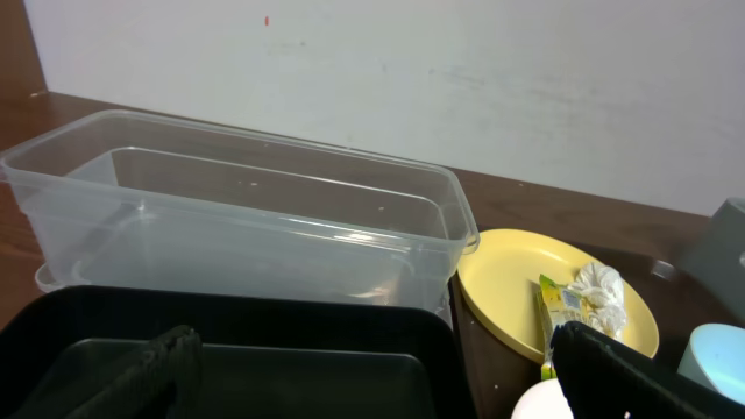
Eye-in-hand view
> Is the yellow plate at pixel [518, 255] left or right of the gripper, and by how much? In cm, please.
Right: 16.0 centimetres
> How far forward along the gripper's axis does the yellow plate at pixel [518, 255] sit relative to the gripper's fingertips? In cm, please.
28.6 centimetres
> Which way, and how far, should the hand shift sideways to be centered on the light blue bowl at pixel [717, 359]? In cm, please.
Right: 28.3 centimetres
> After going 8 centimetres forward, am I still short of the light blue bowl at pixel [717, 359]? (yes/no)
Yes
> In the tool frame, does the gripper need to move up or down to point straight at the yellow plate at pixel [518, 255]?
Down
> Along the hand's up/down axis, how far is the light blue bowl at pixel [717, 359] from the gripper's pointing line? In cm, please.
Down: 17.4 centimetres
